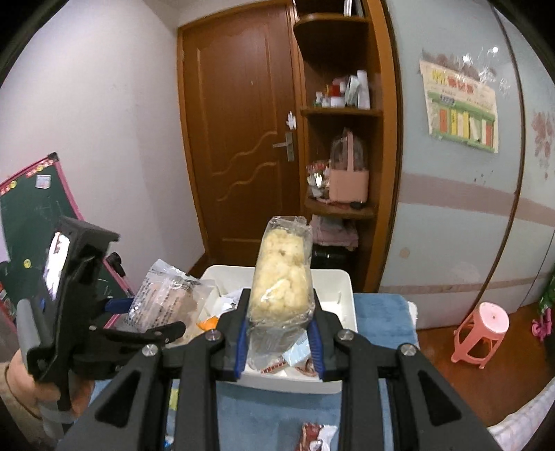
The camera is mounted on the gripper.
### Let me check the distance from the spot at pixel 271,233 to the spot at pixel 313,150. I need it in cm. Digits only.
124.1

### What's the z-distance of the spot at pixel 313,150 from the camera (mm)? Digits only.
1224

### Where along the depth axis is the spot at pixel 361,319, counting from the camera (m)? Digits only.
0.402

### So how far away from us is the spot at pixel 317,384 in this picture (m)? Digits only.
0.238

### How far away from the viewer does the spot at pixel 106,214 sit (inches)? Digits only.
31.4

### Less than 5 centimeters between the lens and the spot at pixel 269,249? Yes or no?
no

